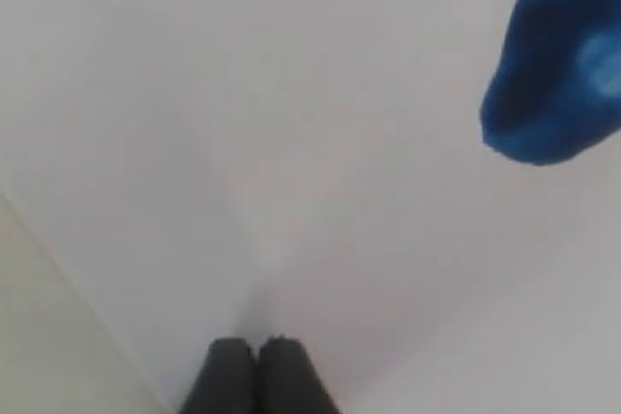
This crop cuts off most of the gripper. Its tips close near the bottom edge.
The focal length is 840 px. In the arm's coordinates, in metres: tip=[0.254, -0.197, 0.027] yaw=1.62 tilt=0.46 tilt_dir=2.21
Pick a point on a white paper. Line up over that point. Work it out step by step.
White paper: pixel (206, 28)
Going straight down, the gripper lands at: (231, 381)
Error right in the image ≈ -0.004 m
Error up in the image ≈ 0.052 m
Image right, in the arm's axes = (cos(yaw), sin(yaw)) = (cos(1.62), sin(1.62)) = (-0.049, 0.999)
Image up, in the arm's axes = (-sin(yaw), cos(yaw)) = (-0.999, -0.049)
Move = error right × image right + error up × image up = -0.004 × (-0.049, 0.999) + 0.052 × (-0.999, -0.049) = (-0.052, -0.007) m
New position = tip + move = (0.254, -0.197) + (-0.052, -0.007) = (0.202, -0.204) m
Distance to move = √((-0.052)² + (-0.007)²) = 0.052 m
Lined up already (within 0.02 m)? 0.052 ≥ 0.02, so no
